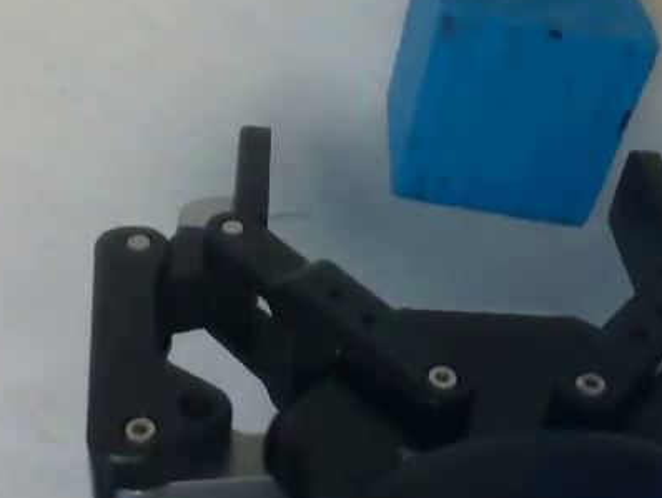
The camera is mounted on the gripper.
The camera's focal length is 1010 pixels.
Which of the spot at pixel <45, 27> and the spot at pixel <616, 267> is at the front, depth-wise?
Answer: the spot at pixel <45, 27>
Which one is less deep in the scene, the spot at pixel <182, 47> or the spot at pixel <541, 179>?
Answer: the spot at pixel <541, 179>
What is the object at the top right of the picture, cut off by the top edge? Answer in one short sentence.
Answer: It is a blue block with a few dark marks on it.
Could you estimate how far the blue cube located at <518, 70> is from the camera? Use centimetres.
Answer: 22.2 centimetres
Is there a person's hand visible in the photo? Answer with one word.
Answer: No
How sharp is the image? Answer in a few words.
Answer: Somewhat soft and slightly blurry
